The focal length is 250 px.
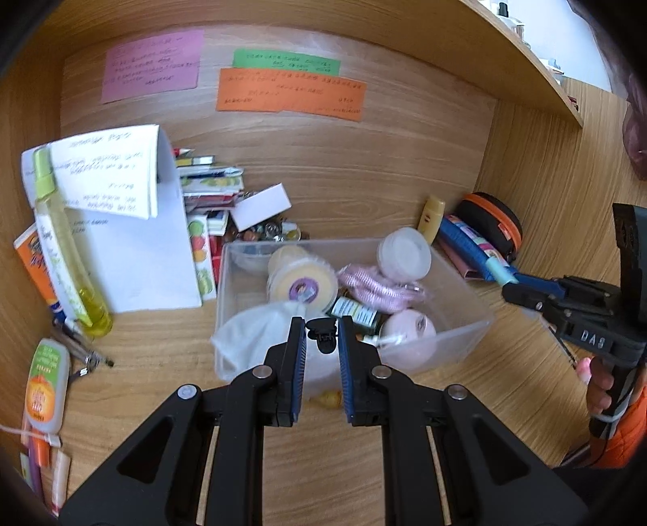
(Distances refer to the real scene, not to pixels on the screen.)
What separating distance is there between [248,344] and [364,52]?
390 mm

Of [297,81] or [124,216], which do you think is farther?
[297,81]

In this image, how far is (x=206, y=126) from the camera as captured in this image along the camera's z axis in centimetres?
26.8

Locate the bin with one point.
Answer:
(465, 320)

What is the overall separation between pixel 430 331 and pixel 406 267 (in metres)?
0.083

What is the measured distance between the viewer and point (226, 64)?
0.224 m

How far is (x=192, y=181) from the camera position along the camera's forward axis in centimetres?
22.6

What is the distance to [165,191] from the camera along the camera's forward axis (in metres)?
0.183

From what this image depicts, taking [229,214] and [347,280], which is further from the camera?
[229,214]

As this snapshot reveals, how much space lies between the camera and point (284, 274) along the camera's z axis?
0.712 ft

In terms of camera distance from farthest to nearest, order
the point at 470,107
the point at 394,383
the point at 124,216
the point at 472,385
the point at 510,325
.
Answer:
the point at 470,107 > the point at 510,325 > the point at 472,385 > the point at 124,216 > the point at 394,383

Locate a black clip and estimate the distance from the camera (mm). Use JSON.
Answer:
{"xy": [322, 333], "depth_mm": 118}

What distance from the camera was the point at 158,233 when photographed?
0.207 m

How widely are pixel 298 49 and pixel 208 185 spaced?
22.2cm

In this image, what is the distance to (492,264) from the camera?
0.187 metres

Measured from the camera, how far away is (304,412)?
0.191 metres

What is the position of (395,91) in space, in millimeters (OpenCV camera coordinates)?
(114, -270, 314)

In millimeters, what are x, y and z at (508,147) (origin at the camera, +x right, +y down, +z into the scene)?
(380, -233, 364)

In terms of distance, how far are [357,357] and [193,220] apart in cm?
22.1
